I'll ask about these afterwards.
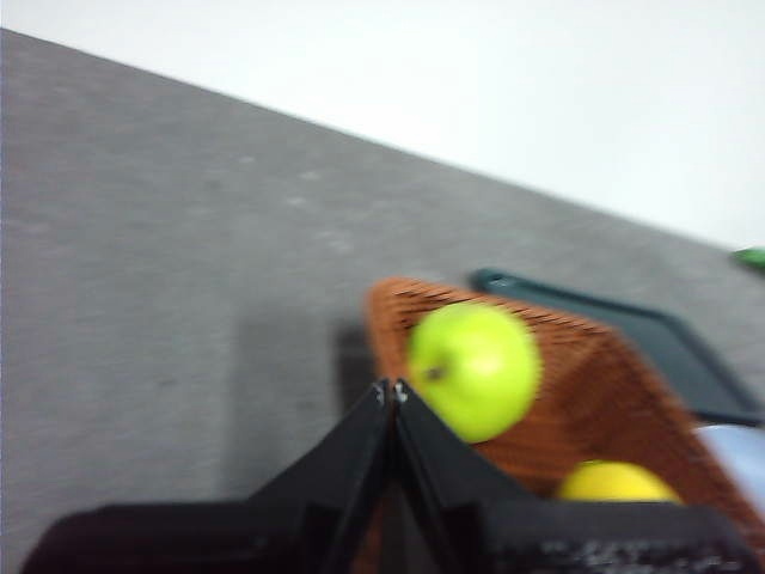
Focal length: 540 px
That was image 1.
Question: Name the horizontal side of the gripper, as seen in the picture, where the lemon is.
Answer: Right

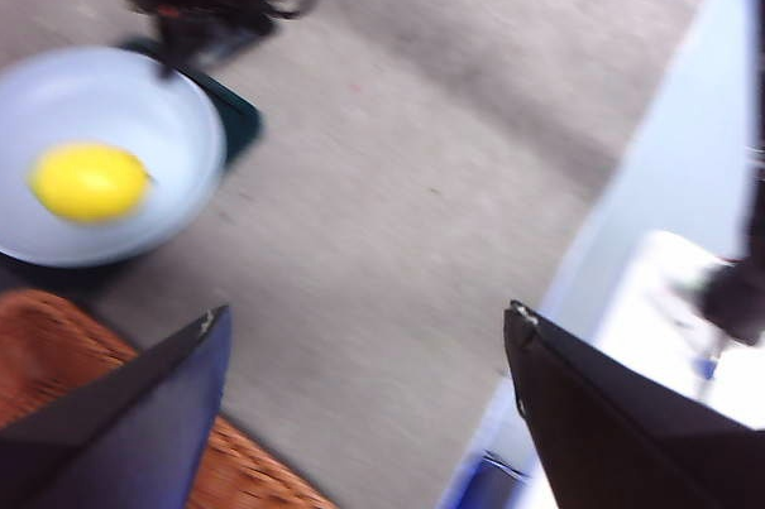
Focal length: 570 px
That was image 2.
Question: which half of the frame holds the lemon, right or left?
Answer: Left

